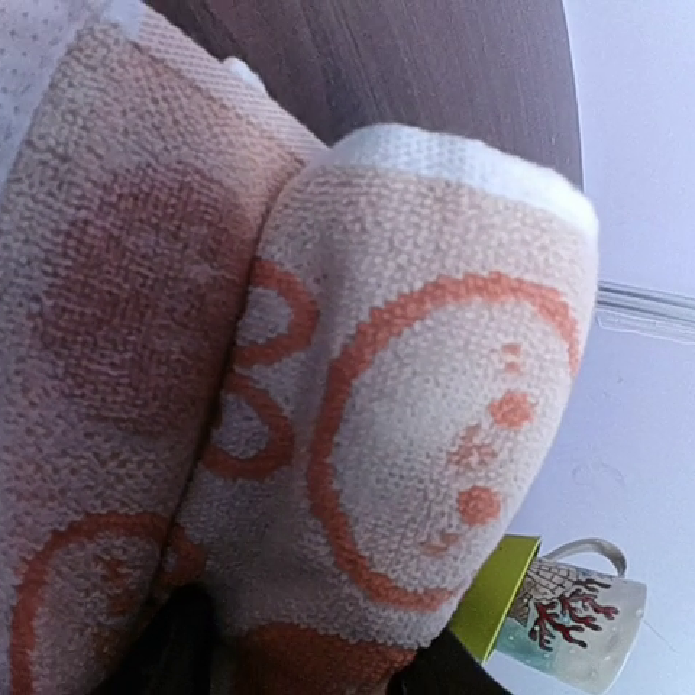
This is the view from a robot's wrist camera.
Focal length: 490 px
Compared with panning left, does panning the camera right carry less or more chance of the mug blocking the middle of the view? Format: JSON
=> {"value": "more"}
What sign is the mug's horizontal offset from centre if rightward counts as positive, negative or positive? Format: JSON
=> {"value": "positive"}
